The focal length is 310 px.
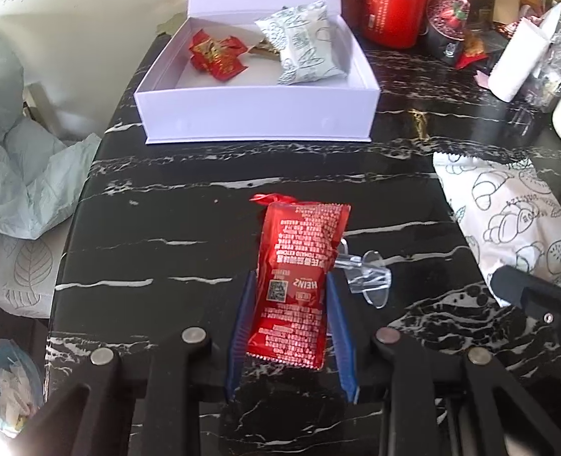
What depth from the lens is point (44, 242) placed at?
1.691ft

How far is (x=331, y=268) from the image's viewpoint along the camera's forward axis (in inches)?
5.09

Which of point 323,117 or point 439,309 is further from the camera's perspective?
point 323,117

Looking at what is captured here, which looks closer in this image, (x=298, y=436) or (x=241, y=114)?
(x=298, y=436)

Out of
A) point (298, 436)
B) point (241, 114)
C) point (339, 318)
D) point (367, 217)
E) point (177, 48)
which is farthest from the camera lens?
point (177, 48)

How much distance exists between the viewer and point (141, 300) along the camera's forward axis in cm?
19.8

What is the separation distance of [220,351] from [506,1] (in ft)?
2.15

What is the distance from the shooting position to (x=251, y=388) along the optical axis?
0.17 metres

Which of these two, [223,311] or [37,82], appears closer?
[223,311]

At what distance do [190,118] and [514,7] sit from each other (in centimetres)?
60.7

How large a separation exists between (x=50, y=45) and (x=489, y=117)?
92.5 cm

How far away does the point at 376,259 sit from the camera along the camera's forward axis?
215 millimetres

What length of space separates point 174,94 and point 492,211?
0.831 feet

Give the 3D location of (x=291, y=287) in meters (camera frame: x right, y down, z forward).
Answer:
(0.004, 0.025, 0.126)

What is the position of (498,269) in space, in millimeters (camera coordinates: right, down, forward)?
(108, 24, 125)

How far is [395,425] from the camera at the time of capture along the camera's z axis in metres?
0.05

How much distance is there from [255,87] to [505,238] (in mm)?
214

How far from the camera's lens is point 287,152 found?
0.28 metres

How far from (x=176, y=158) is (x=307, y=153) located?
0.406 feet

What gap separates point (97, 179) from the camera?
0.26 metres

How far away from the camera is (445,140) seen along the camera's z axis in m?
0.29

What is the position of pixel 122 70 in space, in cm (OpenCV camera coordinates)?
(-39.4, -37.3, 61.2)

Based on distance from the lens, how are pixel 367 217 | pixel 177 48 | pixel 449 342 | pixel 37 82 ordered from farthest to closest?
pixel 37 82 → pixel 177 48 → pixel 367 217 → pixel 449 342
